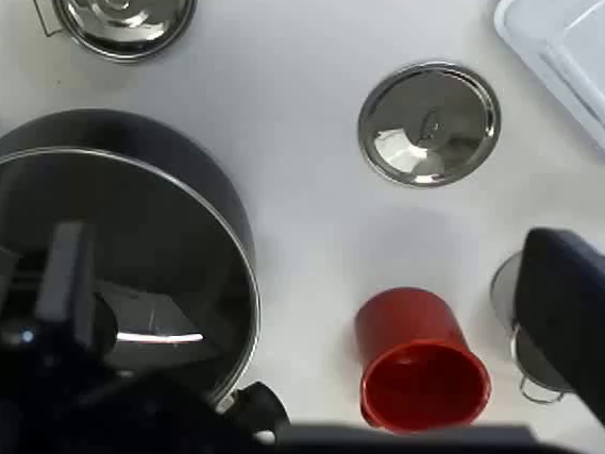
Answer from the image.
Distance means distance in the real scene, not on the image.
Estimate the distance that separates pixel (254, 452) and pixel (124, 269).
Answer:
552 mm
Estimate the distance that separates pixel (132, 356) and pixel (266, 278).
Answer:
140 mm
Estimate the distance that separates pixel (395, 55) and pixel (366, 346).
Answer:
224 mm
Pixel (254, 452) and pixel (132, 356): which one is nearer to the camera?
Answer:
pixel (254, 452)
